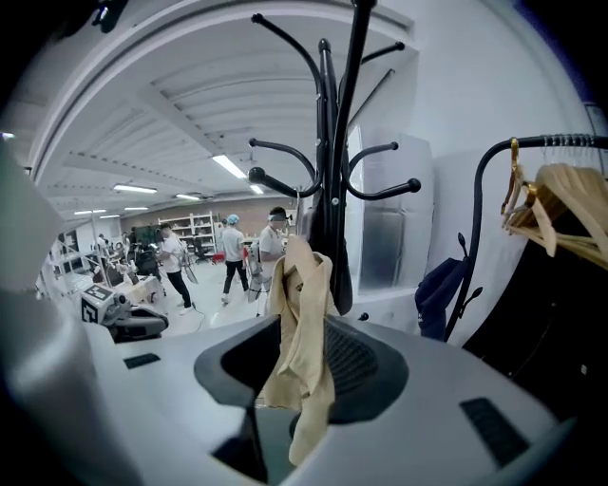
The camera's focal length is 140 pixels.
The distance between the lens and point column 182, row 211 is 4308mm.
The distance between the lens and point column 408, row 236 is 511mm.
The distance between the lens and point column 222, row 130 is 1535mm.
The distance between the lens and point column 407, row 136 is 433mm.
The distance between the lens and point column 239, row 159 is 2590mm.
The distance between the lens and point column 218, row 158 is 1757mm.
